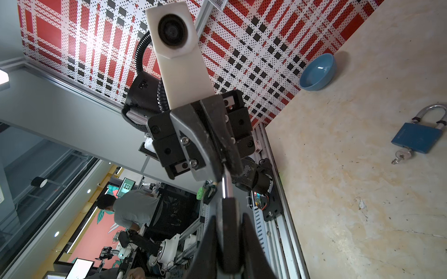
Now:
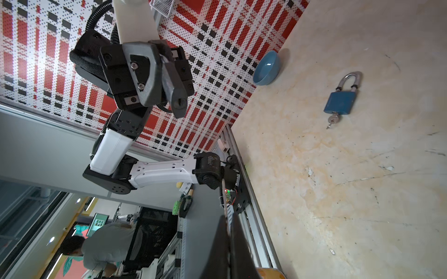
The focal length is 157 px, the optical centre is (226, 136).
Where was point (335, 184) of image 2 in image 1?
[394, 228]
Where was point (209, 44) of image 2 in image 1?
[257, 39]
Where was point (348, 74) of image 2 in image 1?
[434, 104]
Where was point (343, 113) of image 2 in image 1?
[418, 151]
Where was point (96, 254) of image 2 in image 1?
[124, 213]
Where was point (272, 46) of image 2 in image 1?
[327, 45]
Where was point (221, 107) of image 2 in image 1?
[258, 105]
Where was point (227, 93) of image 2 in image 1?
[267, 91]
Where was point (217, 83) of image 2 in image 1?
[258, 80]
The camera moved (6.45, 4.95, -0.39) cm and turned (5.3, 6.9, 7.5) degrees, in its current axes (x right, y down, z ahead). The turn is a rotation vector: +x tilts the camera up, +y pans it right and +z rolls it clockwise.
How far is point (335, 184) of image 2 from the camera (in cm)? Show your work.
Match in image 1: (394, 228)
Lens distortion: small, but non-square pixels can throw off triangulation
Depth by eye ≈ 27.1 cm
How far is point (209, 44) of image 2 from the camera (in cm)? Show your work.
Match in image 1: (257, 39)
Lens distortion: small, but non-square pixels can throw off triangulation
Depth by eye ≈ 59.7 cm
